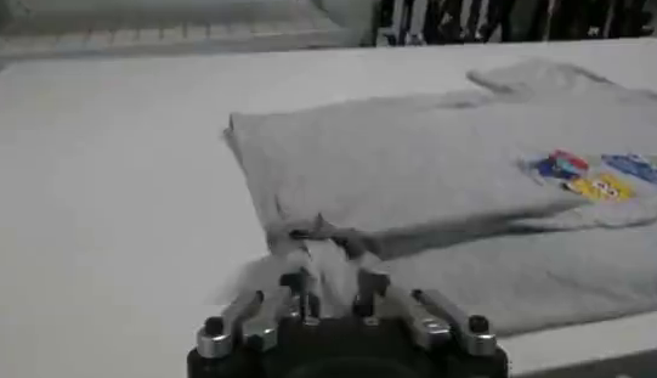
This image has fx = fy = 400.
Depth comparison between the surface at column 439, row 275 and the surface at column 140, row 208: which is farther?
surface at column 140, row 208
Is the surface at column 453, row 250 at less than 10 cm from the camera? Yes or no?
No
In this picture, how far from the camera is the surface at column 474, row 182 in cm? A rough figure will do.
36
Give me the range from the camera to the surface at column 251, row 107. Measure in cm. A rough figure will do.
49
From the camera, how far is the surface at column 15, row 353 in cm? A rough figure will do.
21
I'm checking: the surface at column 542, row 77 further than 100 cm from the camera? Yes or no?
No
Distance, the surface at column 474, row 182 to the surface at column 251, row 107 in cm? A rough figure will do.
27
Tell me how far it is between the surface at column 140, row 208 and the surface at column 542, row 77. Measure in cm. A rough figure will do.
59
